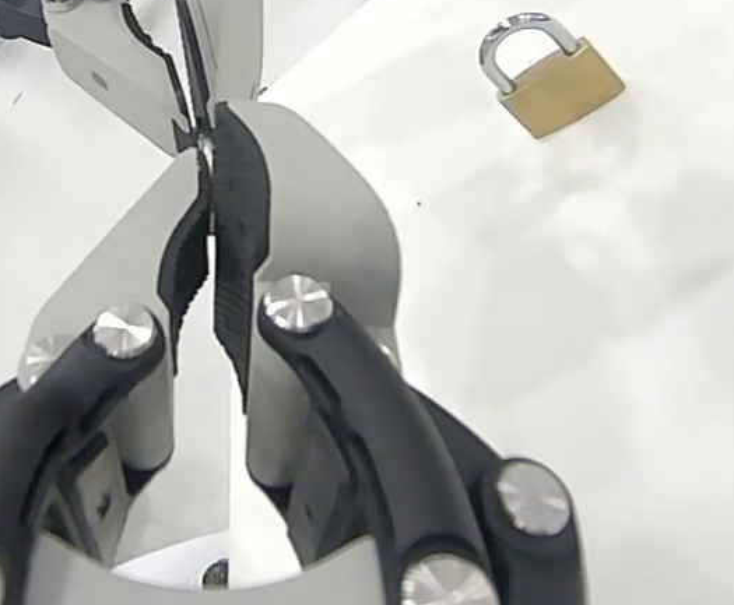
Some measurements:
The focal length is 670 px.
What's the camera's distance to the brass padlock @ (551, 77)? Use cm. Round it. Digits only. 31
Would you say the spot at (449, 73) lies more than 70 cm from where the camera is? No.
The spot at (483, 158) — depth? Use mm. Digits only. 361
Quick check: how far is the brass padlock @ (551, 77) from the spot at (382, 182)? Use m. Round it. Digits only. 0.12
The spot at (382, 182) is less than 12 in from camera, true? No.
